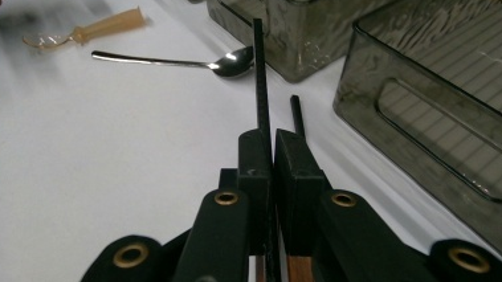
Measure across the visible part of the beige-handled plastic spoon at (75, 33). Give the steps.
Physical size ≈ 13.6 cm
Edge pixels: (29, 45), (143, 17)
Size in pixels = √((143 − 29)² + (45 − 17)²) = 117 px
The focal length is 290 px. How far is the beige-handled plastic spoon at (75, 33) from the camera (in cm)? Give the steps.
Distance = focal length × physical size / size in pixels = 290 × 13.6 / 117 = 33.7 cm
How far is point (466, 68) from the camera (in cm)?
24.5
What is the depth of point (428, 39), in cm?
25.3
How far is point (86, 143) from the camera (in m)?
0.235
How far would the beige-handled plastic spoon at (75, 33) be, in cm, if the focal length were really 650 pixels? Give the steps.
Distance = focal length × physical size / size in pixels = 650 × 13.6 / 117 = 75.6 cm
